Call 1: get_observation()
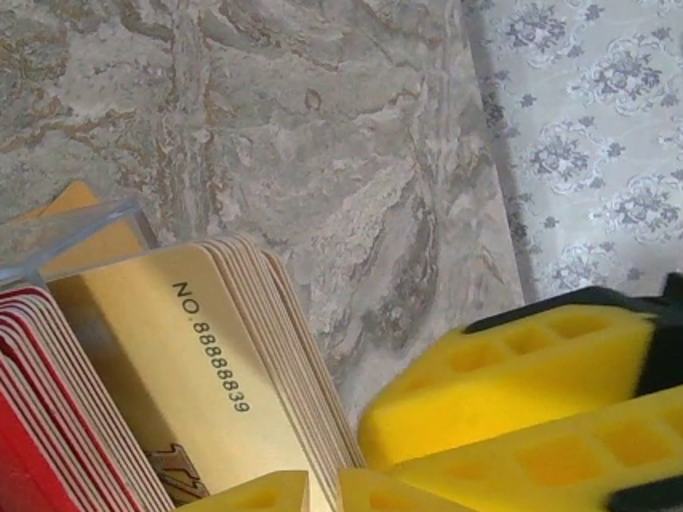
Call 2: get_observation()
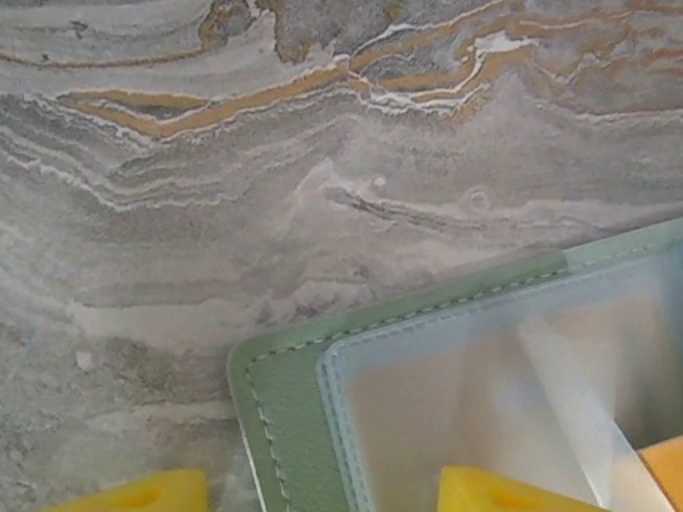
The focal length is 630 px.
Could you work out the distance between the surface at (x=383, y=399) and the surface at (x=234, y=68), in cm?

5.7 centimeters

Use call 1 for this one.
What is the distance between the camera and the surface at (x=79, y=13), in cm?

21.1 centimeters

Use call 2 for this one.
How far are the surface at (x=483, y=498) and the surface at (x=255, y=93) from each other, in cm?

6.7 centimeters

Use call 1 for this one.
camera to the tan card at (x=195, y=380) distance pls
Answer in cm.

10.1 centimeters

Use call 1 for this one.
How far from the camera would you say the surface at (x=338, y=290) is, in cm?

32.6 centimeters

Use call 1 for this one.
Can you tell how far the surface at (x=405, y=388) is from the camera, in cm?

12.7 centimeters

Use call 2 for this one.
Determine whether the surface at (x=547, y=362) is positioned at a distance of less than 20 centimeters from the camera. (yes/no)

yes

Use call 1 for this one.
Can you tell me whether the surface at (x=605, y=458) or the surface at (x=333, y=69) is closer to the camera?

the surface at (x=605, y=458)

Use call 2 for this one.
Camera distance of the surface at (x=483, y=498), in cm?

7.8 centimeters

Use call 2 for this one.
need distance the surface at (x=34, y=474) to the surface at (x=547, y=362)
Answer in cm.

8.2 centimeters

